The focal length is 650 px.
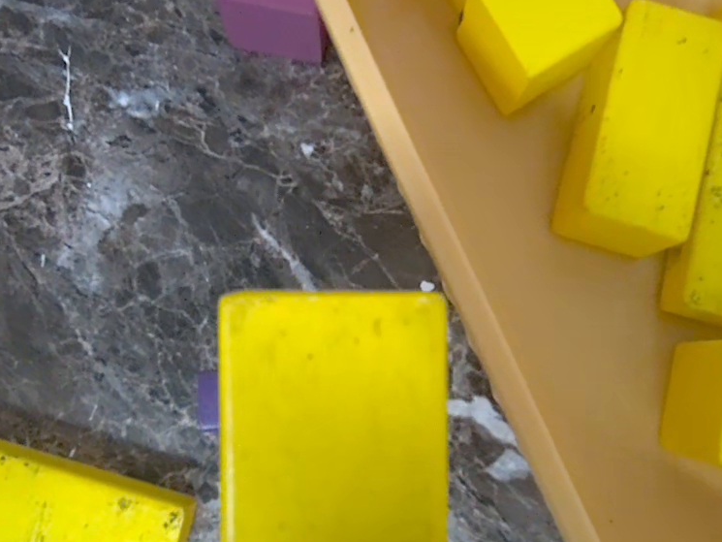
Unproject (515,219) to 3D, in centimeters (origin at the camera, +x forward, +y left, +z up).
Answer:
(20.1, -4.6, 1.5)

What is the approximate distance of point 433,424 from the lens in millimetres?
83

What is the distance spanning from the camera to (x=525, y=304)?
0.198 metres

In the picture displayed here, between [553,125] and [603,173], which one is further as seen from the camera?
[553,125]

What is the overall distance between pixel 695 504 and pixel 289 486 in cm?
15.6

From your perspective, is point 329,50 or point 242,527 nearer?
point 242,527

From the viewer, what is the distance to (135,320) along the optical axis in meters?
0.197

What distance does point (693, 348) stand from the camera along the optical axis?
187 mm

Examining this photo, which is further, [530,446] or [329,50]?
[329,50]

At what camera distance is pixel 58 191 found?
201mm

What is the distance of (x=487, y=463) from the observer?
0.195m

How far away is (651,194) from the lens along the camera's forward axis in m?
0.173

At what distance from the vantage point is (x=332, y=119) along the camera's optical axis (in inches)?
8.14

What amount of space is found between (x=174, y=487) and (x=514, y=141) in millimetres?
142

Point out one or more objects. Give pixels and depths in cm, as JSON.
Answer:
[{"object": "long lemon-yellow wooden bar", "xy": [333, 487], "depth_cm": 8.2}]

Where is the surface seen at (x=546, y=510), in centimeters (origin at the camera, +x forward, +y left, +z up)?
(19.4, -5.4, -6.6)

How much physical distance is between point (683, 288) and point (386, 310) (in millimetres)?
134
